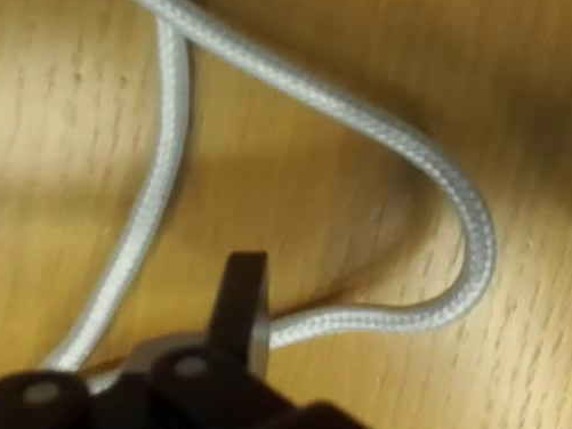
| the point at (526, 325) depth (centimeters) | 19.5 |
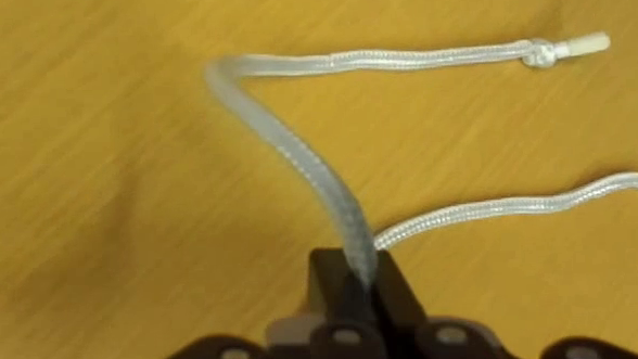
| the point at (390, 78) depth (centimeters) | 29.1 |
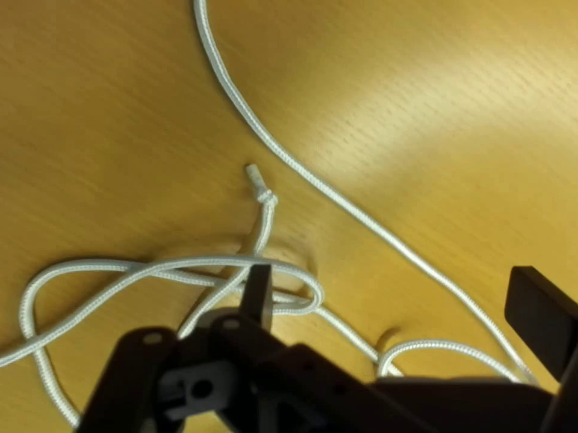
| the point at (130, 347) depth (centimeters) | 10.5 |
